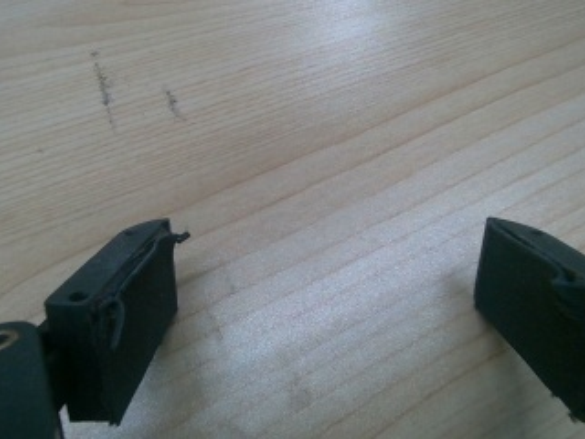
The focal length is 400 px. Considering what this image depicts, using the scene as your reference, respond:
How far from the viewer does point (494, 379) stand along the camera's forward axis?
0.094m

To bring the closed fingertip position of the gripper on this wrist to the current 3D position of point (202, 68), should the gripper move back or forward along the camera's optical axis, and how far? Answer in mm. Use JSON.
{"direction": "forward", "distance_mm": 29}

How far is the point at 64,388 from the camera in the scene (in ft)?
0.204

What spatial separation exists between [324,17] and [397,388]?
0.445 ft

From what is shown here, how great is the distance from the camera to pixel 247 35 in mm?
151

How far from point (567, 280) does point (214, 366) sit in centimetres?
7.4

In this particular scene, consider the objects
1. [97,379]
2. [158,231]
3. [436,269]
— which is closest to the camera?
[97,379]

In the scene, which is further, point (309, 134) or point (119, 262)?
point (309, 134)

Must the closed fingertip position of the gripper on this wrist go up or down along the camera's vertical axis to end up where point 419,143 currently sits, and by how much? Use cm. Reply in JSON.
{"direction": "up", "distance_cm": 3.1}

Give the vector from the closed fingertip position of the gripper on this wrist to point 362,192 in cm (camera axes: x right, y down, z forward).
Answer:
(1.3, -1.4, 0.5)

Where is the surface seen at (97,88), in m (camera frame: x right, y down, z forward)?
(-0.069, -0.046, 0.137)

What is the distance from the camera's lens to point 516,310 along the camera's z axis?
0.076m

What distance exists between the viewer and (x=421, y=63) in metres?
0.144

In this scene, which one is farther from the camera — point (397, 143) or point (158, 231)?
point (397, 143)

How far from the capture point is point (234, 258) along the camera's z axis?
10.8 centimetres

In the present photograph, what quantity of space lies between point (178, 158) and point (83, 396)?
77mm

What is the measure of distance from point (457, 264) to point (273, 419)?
6.2cm

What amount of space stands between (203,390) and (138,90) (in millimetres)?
102

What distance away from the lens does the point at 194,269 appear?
0.348ft

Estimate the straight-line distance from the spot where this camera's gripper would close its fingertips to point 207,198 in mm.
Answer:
35

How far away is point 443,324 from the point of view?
0.100m

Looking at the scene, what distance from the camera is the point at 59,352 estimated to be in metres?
0.061

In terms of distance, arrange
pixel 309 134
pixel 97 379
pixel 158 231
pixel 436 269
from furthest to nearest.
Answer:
1. pixel 309 134
2. pixel 436 269
3. pixel 158 231
4. pixel 97 379

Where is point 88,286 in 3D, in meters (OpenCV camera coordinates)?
(-0.034, 0.011, 0.065)

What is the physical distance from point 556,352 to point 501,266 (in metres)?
0.019

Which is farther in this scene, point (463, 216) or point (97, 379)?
point (463, 216)

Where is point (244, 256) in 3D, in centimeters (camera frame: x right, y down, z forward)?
(-1.3, 1.0, 10.8)
